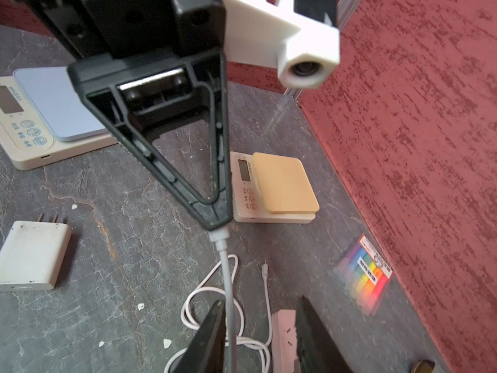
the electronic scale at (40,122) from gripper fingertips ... 37 centimetres.
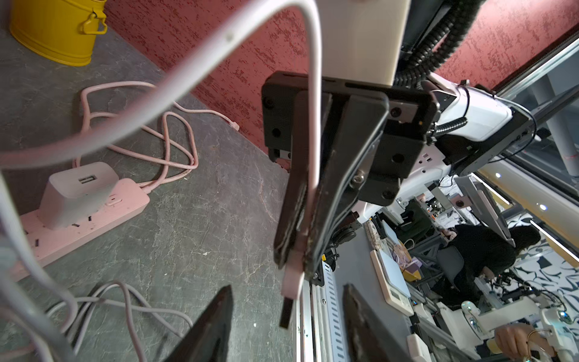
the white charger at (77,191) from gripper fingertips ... 21 centimetres.
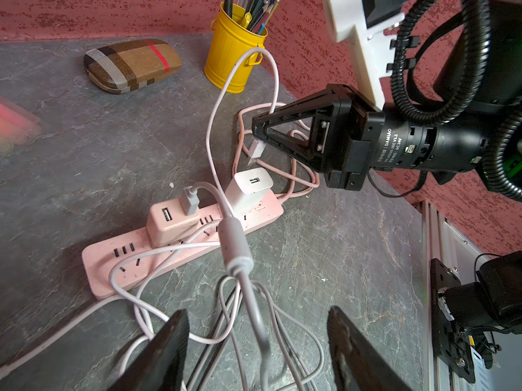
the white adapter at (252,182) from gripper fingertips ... 15 centimetres.
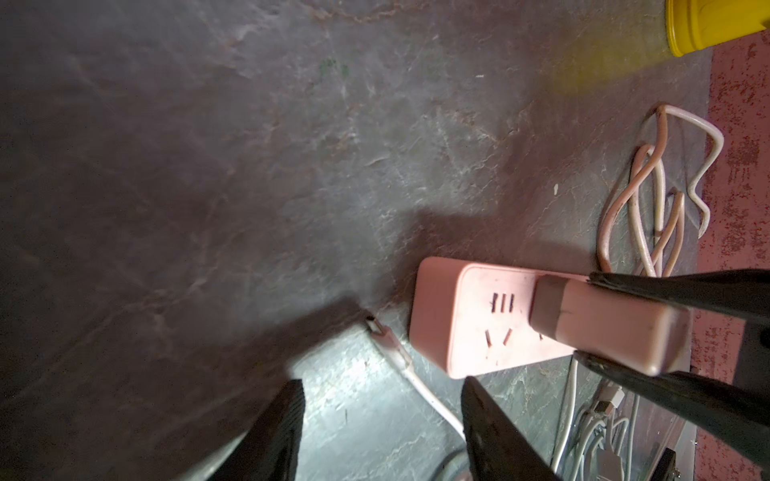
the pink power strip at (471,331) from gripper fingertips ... 4 centimetres.
